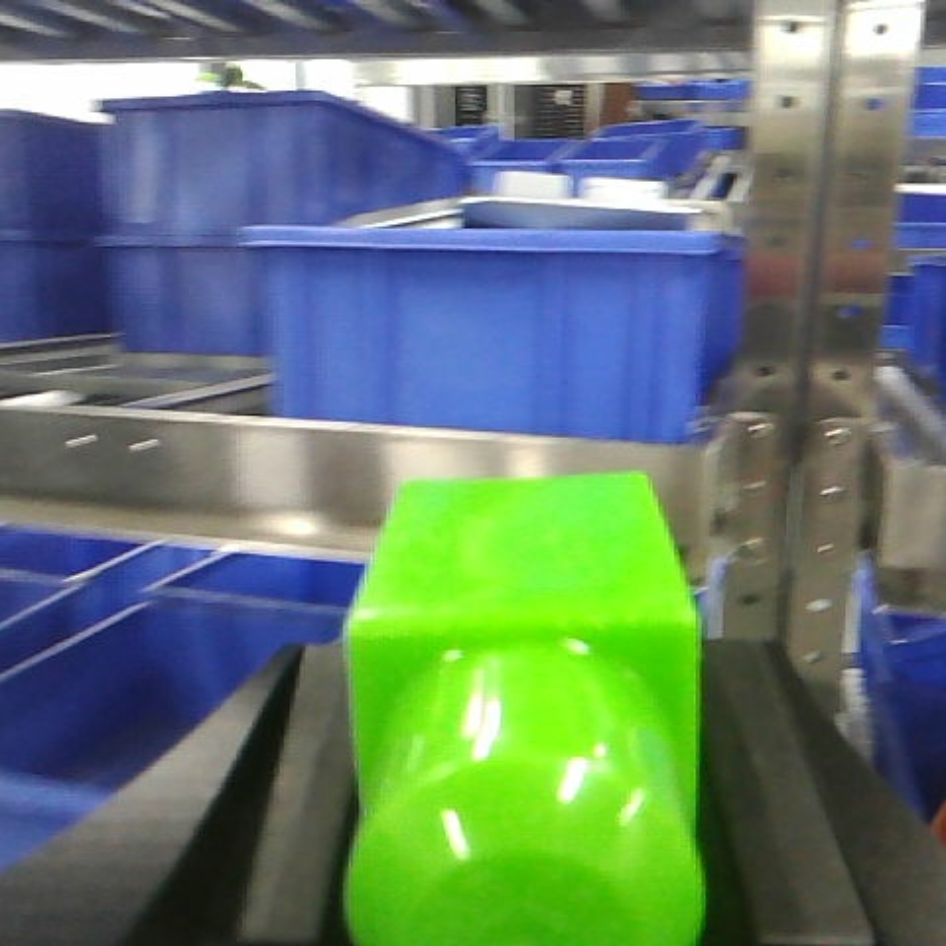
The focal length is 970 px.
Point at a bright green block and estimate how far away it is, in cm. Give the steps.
Position in the image: (527, 673)
Endpoints: (351, 709), (700, 709)
Span in pixels = 700 - 351 = 349 px
Real span: about 3.2 cm
Distance from the camera = focal length * real span / span in pixels = 970 * 3.2 / 349 = 8.9 cm
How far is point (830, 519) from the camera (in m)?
0.732
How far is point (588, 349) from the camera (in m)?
0.718
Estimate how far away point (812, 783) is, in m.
0.090
